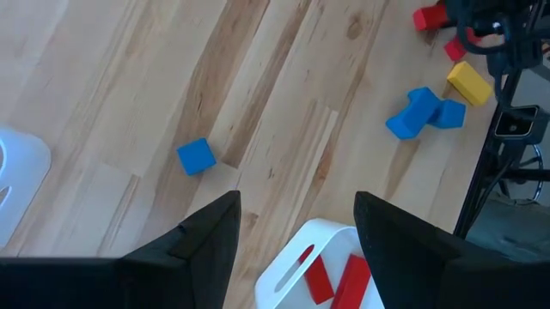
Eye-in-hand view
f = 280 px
Were the wrist camera rolled upside down about its lens axis, would the blue block near 195,154 show up to the left or right of the yellow block near 474,88?
a) left
b) right
b) right

If the yellow block near 474,88 is towed to the left on screen, is it being pulled toward the red block near 356,277?
a) yes
b) no
a) yes

From the camera's viewpoint, on which side of the blue block near 195,154 is the red block near 356,277 not located: left or right?
a) right
b) left
b) left

In a coordinate system for this image where y increases upward, would the red block near 356,277 get a lower y value than the blue block near 195,154?
a) yes
b) no
a) yes

